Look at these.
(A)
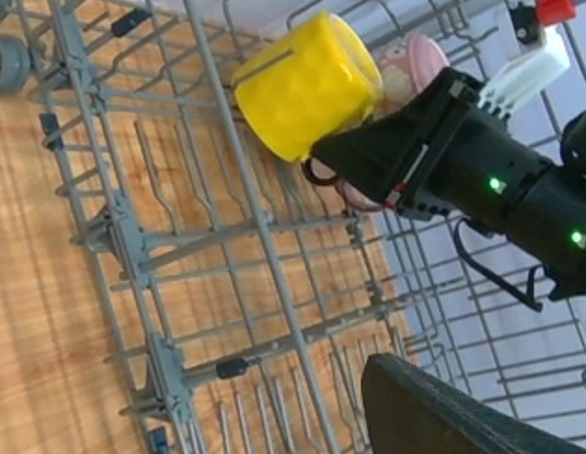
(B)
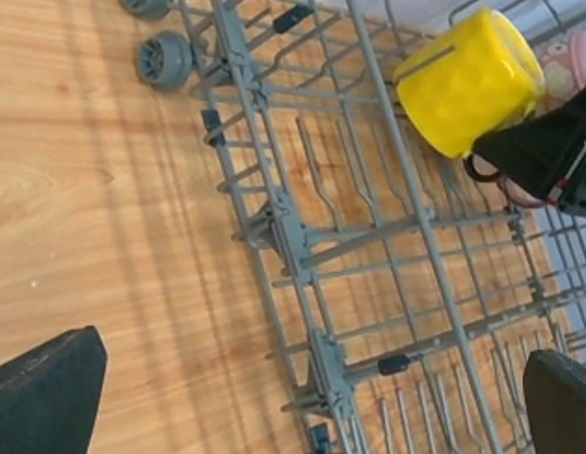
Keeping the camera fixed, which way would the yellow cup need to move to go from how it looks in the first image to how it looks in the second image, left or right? right
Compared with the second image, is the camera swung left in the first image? no
